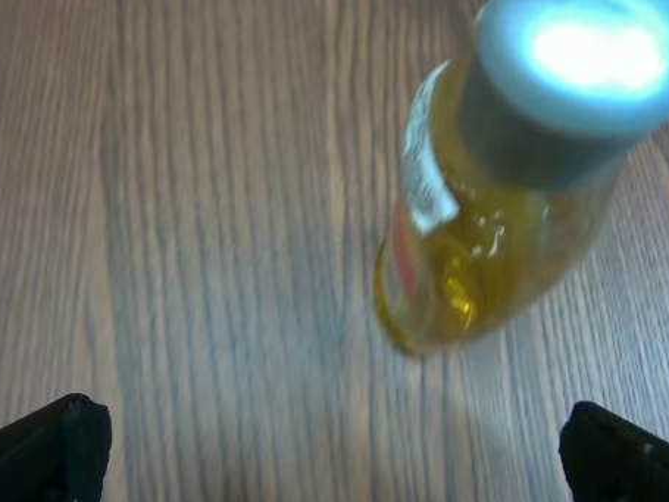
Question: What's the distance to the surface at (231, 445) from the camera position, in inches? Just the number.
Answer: 8.0

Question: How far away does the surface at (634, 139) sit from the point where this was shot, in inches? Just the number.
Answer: 2.6

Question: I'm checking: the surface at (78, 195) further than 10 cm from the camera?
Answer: Yes

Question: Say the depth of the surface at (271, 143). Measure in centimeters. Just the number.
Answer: 24.6

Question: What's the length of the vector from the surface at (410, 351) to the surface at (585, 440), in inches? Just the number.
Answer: 4.9

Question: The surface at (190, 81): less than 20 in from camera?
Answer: Yes

